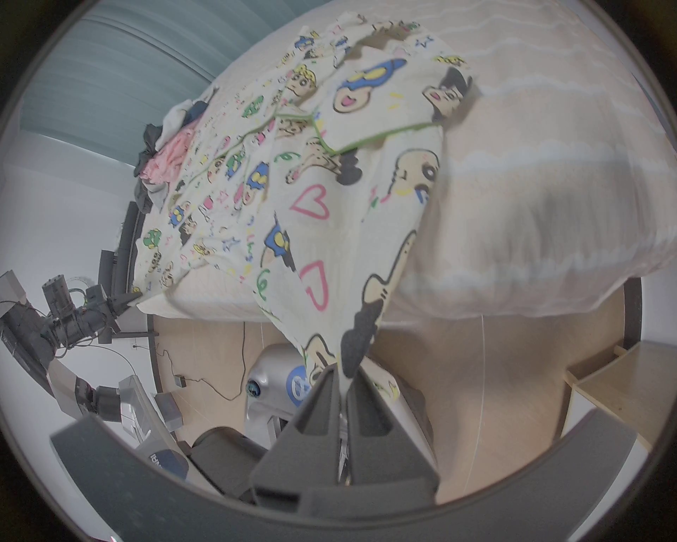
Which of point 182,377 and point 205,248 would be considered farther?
point 182,377

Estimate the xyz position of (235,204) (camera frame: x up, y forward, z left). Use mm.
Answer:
(78, 190, 120)

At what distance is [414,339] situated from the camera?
0.465 metres

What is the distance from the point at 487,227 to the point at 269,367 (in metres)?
0.445

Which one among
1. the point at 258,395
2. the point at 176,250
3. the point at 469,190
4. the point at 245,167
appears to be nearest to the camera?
the point at 469,190

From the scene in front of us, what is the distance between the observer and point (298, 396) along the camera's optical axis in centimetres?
31.8

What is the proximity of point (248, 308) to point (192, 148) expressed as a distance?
1.701 ft

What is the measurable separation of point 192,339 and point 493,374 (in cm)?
161.9

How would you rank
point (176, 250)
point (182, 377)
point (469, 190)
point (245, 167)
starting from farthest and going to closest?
point (182, 377) → point (176, 250) → point (245, 167) → point (469, 190)

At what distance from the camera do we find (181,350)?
112.5 centimetres

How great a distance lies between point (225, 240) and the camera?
7.37 inches

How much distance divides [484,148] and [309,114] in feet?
0.514

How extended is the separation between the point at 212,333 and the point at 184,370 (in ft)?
2.253

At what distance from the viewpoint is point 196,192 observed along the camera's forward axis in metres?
0.259

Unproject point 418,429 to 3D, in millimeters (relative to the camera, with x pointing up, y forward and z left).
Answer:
(-286, 249, -146)

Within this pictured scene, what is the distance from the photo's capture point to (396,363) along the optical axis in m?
0.477

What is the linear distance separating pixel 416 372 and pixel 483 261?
480mm

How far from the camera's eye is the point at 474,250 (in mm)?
95

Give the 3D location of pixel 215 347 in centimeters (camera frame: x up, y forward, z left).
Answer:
(-44.0, 89.2, 71.5)

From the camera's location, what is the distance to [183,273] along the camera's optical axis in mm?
256

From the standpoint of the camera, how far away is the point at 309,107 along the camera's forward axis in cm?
15.0

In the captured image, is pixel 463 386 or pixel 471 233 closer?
pixel 471 233
